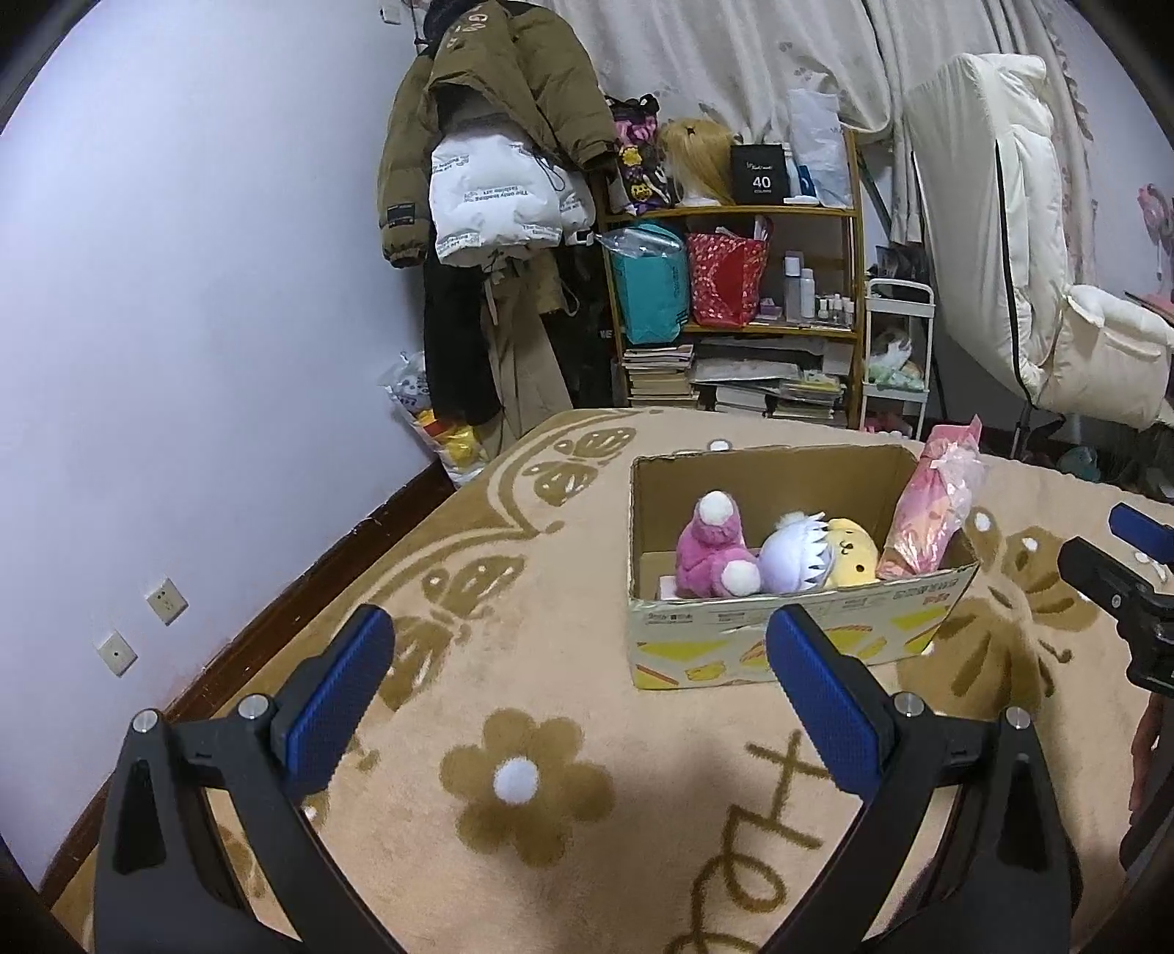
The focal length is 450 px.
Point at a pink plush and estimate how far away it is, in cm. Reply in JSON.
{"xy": [715, 564], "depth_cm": 24.1}
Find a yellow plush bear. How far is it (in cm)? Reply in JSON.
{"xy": [853, 551], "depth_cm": 28.3}
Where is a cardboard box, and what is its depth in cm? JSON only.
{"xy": [682, 643], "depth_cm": 26.1}
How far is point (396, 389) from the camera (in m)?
1.165
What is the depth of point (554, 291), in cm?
119.7
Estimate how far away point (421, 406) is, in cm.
120.5
